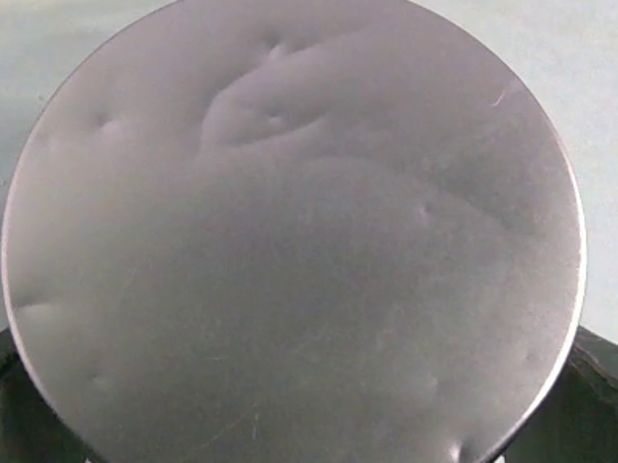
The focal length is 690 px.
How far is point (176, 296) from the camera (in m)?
0.092
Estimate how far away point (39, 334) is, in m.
0.090
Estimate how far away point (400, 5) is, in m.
0.107
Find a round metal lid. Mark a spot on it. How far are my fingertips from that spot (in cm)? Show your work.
Where the fingertips would meet: pixel (301, 295), depth ~ 14.9 cm
Round metal lid: pixel (296, 232), depth ~ 9.5 cm
Ahead = object depth - fingertip depth = 9.5 - 14.9 = -5.4 cm
Right of the fingertips ~ 0.0 cm
Down from the fingertips ~ -1.5 cm
Distance = sqrt(ahead**2 + right**2 + down**2) = sqrt((-5.4)**2 + 0.0**2 + (-1.5)**2) = 5.6 cm
